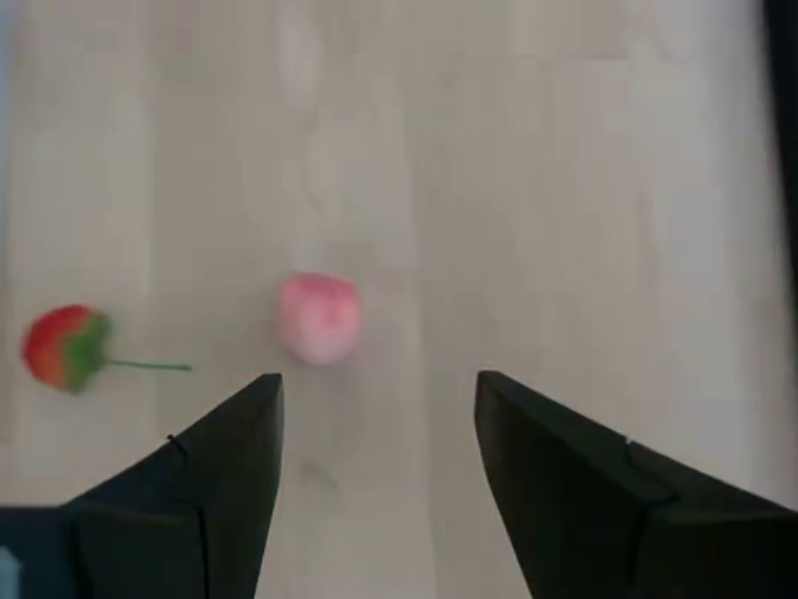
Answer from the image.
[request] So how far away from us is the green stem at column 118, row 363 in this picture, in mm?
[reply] That's 183 mm.
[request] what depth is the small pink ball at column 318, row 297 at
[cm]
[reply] The depth is 17.1 cm.
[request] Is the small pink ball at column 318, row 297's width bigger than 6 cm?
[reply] no
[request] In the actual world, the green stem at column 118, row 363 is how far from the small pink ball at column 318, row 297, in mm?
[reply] Around 72 mm, point to point.
